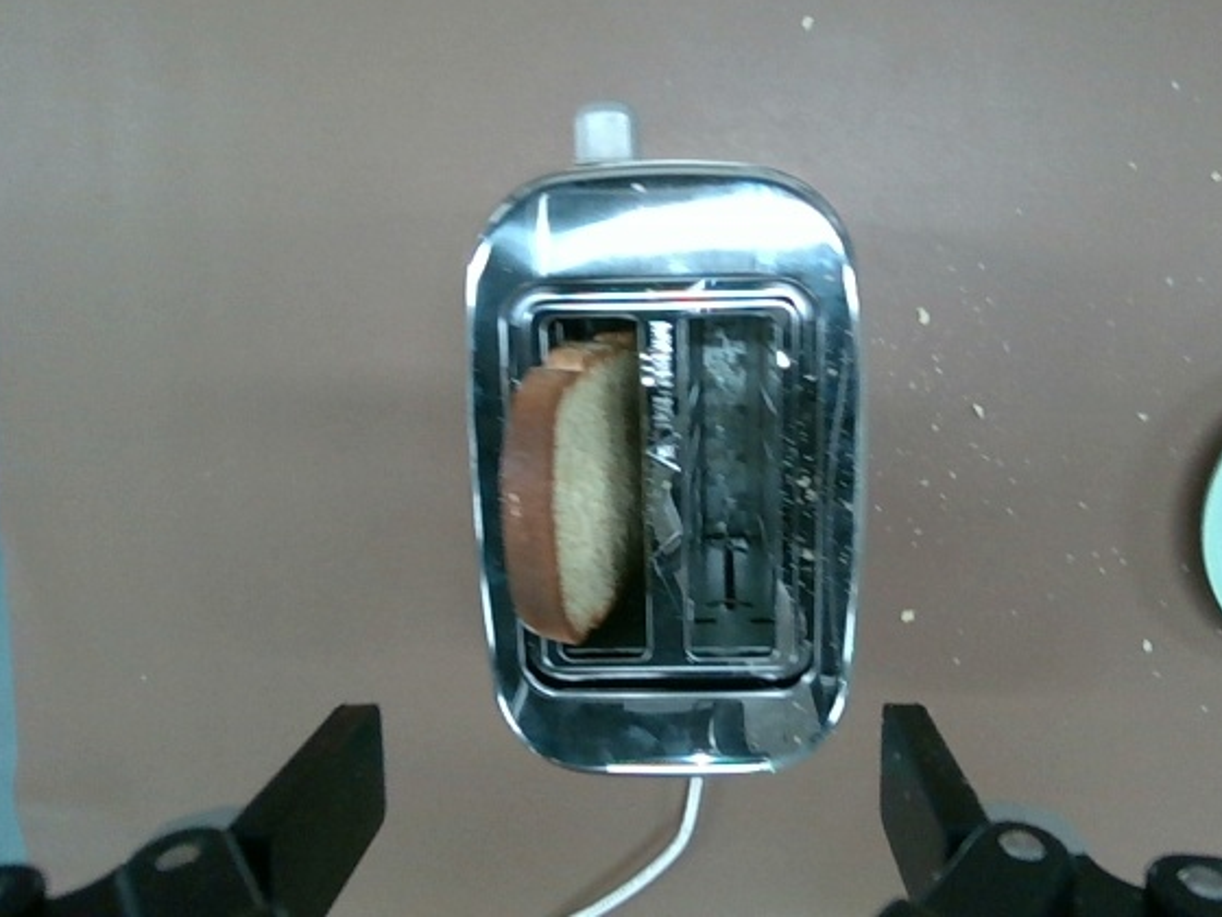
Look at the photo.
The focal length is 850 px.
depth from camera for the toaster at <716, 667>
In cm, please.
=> 34.2
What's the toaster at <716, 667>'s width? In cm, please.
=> 15.2
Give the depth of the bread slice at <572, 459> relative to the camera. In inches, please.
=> 11.8
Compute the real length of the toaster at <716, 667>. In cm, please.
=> 24.4
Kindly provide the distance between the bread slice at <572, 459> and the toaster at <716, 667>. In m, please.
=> 0.110
